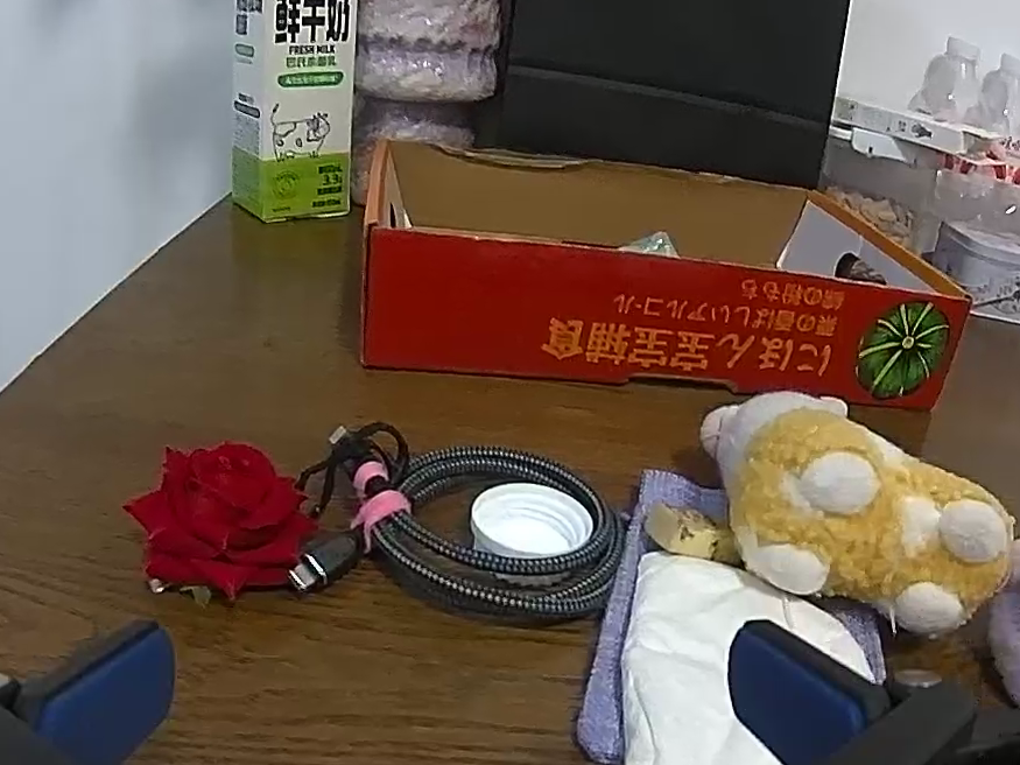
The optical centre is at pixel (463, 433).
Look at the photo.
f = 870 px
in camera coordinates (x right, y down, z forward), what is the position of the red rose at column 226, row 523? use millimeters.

[-69, 33, 258]

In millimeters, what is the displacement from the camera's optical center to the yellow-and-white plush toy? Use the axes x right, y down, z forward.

[116, 29, 250]

